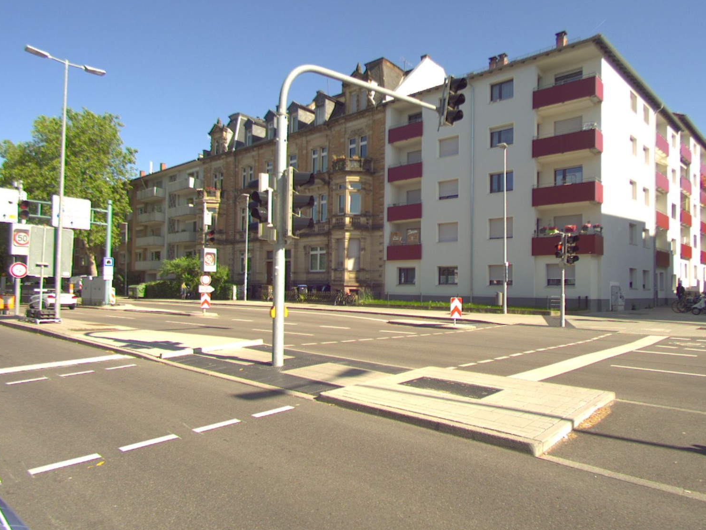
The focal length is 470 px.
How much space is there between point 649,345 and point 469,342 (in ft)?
15.6

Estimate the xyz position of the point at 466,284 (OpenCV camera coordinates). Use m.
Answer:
(7.12, 1.18, 29.33)

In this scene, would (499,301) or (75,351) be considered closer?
(75,351)

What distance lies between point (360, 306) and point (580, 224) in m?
14.2

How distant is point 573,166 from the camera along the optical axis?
26653 millimetres

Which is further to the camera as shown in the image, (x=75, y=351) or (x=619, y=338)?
(x=619, y=338)

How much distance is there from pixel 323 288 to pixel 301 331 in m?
22.1

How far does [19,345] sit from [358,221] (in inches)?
979

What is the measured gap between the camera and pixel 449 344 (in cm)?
1177

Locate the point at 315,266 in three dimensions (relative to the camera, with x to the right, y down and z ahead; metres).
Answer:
(-3.13, 0.16, 39.72)

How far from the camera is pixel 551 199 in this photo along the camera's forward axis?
2601 centimetres

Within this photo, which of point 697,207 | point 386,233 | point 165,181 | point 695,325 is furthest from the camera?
point 165,181

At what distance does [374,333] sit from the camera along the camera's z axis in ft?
49.3

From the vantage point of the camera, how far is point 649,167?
106ft

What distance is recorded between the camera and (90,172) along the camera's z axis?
5154 centimetres

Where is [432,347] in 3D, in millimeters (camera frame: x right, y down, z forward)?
(1901, 1910, 11234)

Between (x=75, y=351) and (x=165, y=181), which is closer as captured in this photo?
(x=75, y=351)

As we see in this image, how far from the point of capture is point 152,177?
57.0m

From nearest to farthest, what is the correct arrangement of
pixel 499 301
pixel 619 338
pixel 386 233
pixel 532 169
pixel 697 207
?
pixel 619 338, pixel 499 301, pixel 532 169, pixel 386 233, pixel 697 207

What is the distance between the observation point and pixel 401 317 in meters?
24.5

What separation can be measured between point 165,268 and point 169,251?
8.33 m

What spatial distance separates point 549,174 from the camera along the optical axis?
27.5m

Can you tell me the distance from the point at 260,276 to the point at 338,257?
11.7m
